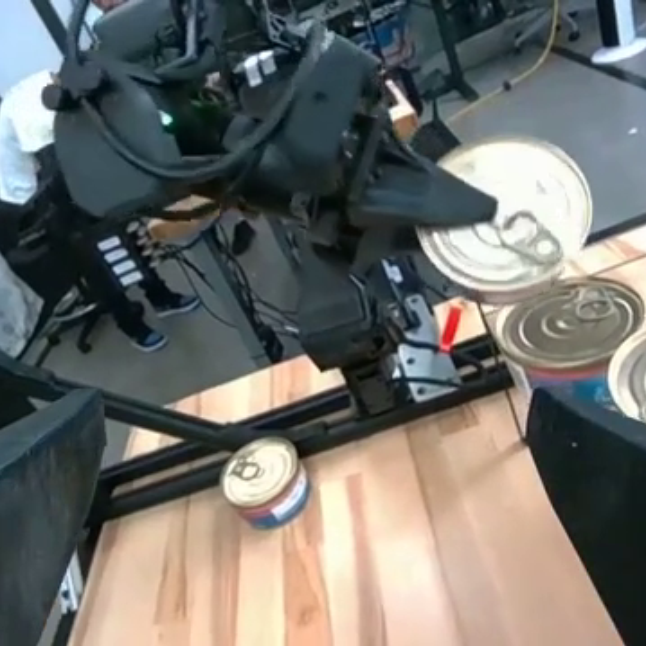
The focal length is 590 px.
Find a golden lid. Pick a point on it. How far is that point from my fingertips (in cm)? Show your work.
Where the fingertips would meet: pixel (330, 418), depth ~ 10.9 cm
Golden lid: pixel (515, 215), depth ~ 30.3 cm
Ahead = object depth - fingertip depth = 30.3 - 10.9 = 19.4 cm
Right of the fingertips ~ 11.5 cm
Down from the fingertips ~ -7.2 cm
Straight-line distance = sqrt(ahead**2 + right**2 + down**2) = sqrt(19.4**2 + 11.5**2 + (-7.2)**2) = 23.7 cm
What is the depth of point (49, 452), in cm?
8.3
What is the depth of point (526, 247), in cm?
29.7
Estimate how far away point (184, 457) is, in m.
0.710
